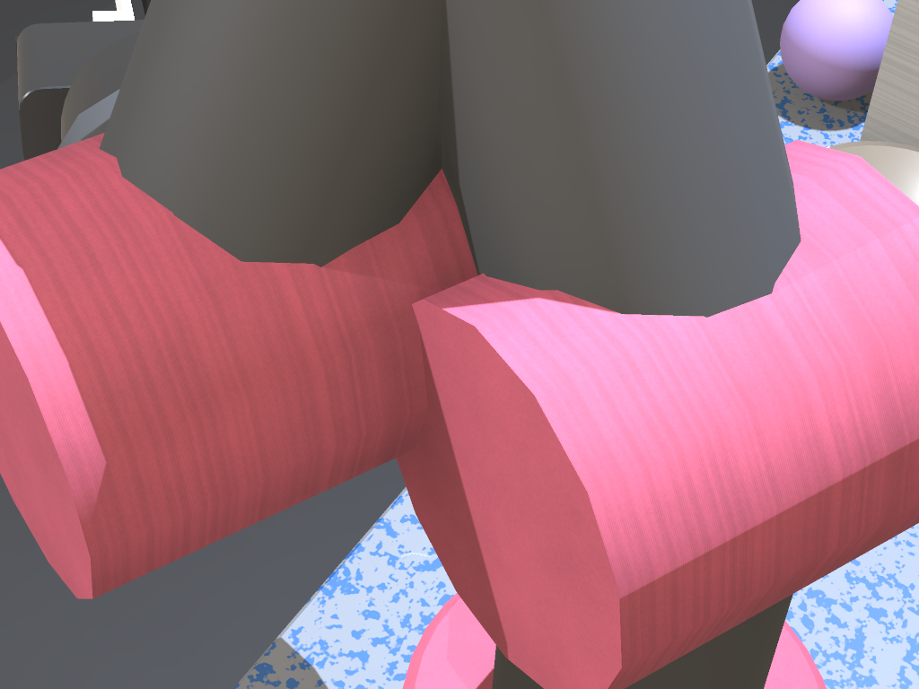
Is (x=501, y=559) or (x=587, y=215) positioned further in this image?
(x=501, y=559)

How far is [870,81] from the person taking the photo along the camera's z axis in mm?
777

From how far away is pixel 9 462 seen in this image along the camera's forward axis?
433 mm

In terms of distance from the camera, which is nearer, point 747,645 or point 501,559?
point 501,559

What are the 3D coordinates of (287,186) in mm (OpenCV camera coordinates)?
(-39, -36, 378)

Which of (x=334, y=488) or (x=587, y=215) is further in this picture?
(x=334, y=488)

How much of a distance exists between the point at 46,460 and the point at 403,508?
259mm

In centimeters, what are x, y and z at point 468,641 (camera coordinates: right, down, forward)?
(0.3, 9.6, 54.7)

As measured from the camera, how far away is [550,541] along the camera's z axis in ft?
1.25

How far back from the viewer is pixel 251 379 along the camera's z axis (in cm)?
38.3

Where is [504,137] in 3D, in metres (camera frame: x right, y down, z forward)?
(0.010, -0.046, 0.373)

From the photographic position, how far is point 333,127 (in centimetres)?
37.4

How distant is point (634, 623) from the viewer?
1.213 ft

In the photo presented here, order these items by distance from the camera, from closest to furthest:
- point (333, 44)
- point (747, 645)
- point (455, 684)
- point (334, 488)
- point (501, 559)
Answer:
point (333, 44), point (501, 559), point (747, 645), point (455, 684), point (334, 488)

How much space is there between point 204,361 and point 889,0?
586mm

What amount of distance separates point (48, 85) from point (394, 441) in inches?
7.32

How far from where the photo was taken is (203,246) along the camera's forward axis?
1.253 ft

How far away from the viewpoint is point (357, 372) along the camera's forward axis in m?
0.40

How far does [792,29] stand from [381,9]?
454 millimetres

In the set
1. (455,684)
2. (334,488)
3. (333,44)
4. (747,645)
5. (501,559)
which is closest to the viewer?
(333,44)

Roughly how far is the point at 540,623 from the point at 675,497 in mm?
60

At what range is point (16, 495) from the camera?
44.5 cm

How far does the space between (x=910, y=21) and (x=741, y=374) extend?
385 millimetres
